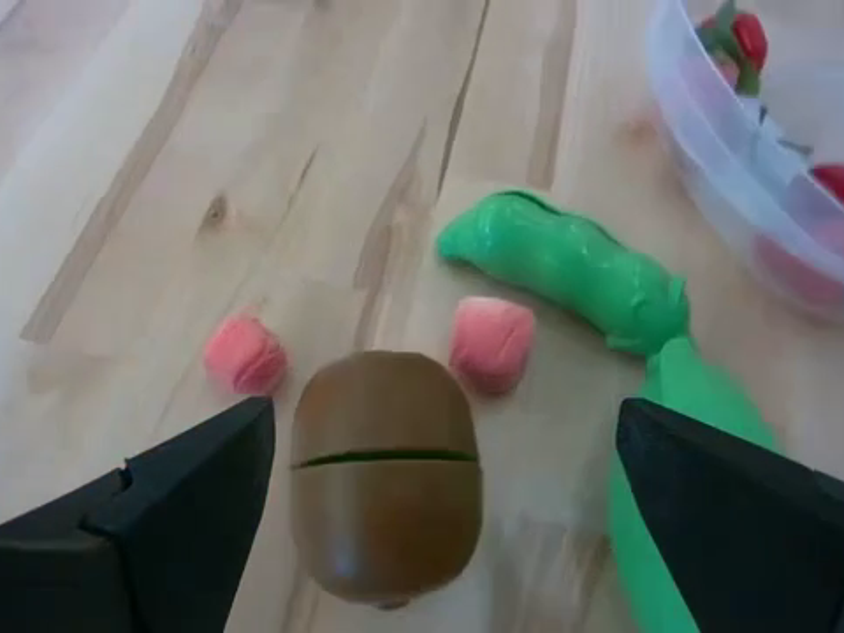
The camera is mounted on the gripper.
Needed: the hand-frame displacement taking the fingertips to the green elongated toy vegetable at (538, 247). I need it in cm. Leave out the unit. Count right and down and forward as positive.
=> 4.2, -1.0, 11.0
which way to nudge the arm for the pink ball at (494, 324), left or right
=> right
How far forward until the jaws are level with the pink ball at (494, 324)? I need it in cm. Leave out the unit.
=> 9.5
